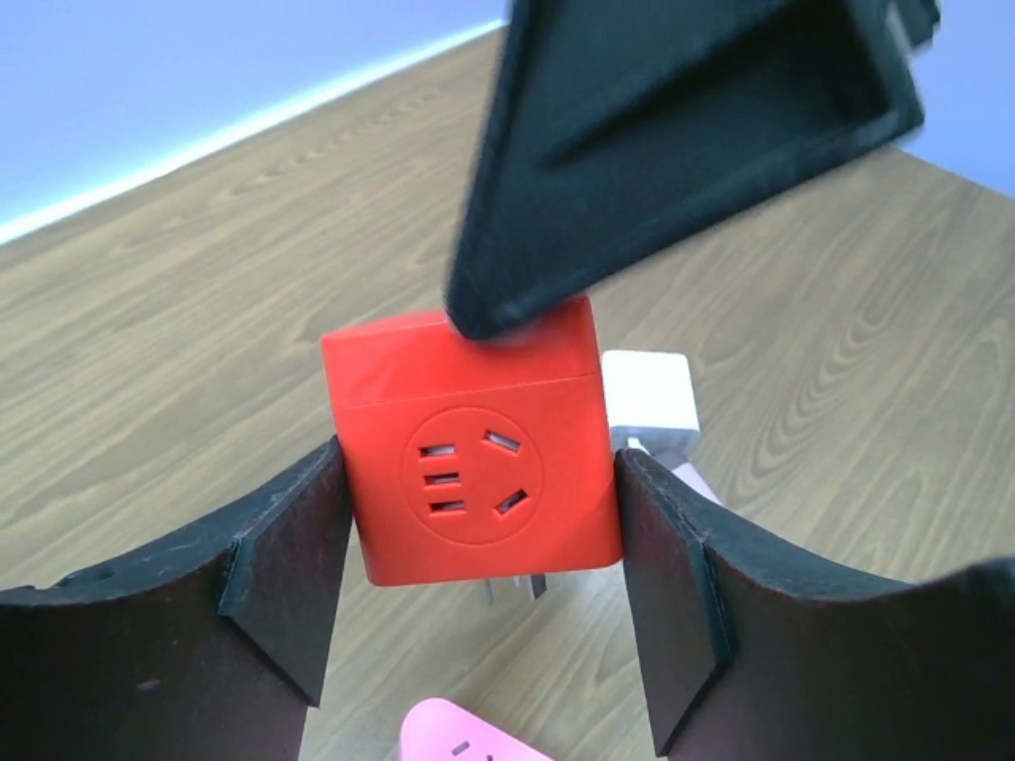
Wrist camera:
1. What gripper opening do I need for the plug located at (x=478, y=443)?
Approximately 5.6 centimetres.
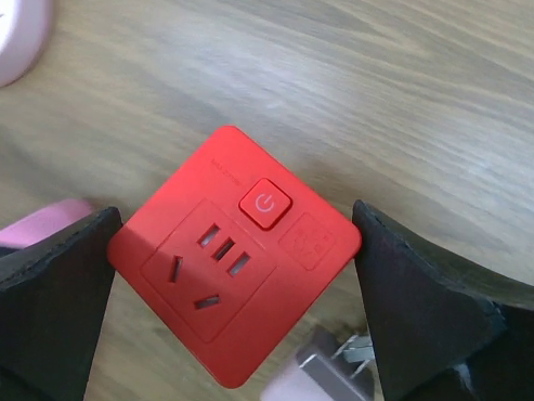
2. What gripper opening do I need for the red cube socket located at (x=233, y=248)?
Approximately 5.8 centimetres.
